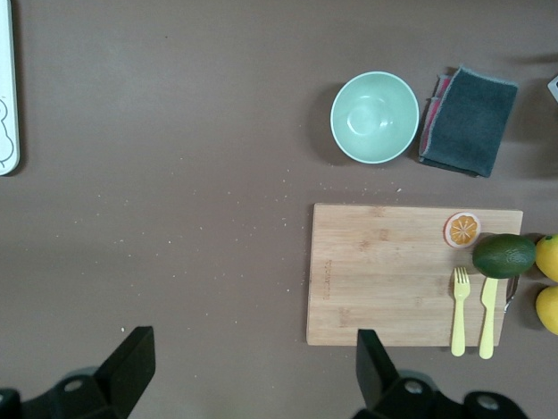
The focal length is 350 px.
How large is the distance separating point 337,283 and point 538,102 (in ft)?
1.338

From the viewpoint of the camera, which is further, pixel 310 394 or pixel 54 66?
pixel 310 394

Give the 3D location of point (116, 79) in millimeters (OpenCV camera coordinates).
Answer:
(-232, -186, 493)

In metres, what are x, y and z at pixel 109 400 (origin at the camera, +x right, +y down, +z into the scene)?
(-0.055, 0.062, 0.112)

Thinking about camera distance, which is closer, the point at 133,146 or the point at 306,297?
the point at 133,146

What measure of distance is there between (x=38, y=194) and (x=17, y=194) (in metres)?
0.032

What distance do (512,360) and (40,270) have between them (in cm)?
81.0

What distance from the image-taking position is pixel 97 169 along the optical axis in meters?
0.518

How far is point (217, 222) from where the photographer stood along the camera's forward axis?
537 millimetres

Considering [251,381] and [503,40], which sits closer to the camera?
[503,40]

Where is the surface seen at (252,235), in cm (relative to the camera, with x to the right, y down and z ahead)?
(-4.2, 4.1, 54.3)

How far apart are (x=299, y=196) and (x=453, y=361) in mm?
399

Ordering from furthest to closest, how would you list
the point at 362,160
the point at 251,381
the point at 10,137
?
the point at 251,381
the point at 10,137
the point at 362,160

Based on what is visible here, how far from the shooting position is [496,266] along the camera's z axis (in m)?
0.489

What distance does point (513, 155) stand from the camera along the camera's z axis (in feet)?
1.724

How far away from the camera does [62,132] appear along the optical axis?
0.506 m

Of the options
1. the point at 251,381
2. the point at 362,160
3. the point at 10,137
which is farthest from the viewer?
the point at 251,381

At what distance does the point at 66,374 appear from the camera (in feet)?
1.925

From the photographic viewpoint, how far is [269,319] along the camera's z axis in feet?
1.878

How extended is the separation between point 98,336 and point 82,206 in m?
0.220

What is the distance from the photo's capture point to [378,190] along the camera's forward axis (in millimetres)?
532

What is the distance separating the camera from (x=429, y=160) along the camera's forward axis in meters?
0.512

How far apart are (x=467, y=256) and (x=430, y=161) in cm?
16.4
